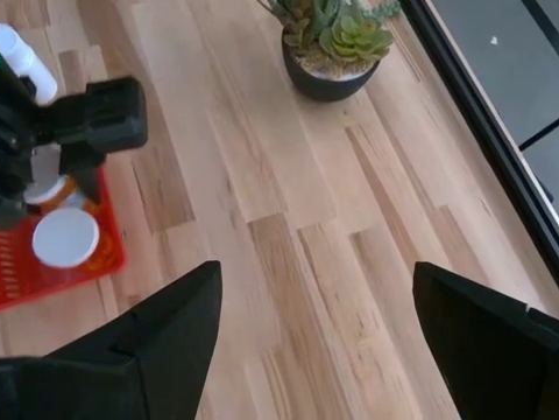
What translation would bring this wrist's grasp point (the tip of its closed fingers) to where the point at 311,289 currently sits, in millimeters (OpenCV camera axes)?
(18, 56, 245)

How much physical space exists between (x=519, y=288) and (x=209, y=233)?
311 millimetres

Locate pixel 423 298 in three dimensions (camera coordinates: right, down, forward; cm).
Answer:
(3.8, 2.3, 9.9)

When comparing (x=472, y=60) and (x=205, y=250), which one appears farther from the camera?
(x=472, y=60)

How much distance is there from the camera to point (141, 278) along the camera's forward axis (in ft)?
1.133

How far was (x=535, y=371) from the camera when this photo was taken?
0.061 metres

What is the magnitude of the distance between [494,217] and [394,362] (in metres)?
0.185

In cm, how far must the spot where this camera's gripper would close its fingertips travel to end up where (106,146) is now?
18.7

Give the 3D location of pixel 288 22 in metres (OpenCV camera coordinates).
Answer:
(0.008, -0.172, 0.348)

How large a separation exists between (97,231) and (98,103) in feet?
0.328

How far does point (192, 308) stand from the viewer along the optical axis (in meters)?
0.081

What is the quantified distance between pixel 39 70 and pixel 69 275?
204 millimetres

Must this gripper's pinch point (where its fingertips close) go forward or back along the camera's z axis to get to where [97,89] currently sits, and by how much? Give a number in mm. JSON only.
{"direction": "forward", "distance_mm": 136}

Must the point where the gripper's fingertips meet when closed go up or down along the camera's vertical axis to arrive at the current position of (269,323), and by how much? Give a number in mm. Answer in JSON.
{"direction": "down", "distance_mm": 84}

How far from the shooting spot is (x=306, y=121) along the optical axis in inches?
16.12

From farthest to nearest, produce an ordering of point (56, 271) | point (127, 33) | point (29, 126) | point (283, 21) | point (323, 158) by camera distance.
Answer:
point (127, 33), point (323, 158), point (283, 21), point (56, 271), point (29, 126)

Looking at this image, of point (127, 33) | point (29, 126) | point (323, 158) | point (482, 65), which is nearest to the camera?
point (29, 126)

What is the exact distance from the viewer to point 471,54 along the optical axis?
1.575m

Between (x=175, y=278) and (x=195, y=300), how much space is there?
279 mm

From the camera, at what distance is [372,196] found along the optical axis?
388mm

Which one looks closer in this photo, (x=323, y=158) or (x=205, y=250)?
(x=205, y=250)

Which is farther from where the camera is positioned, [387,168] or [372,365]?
[387,168]

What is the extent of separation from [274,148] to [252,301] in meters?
0.157

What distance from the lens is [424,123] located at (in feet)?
1.381

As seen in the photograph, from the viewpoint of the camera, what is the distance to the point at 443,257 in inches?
14.71

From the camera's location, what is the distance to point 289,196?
381 mm

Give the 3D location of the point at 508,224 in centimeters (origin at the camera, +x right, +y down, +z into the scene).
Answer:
(24.0, 1.5, 39.0)
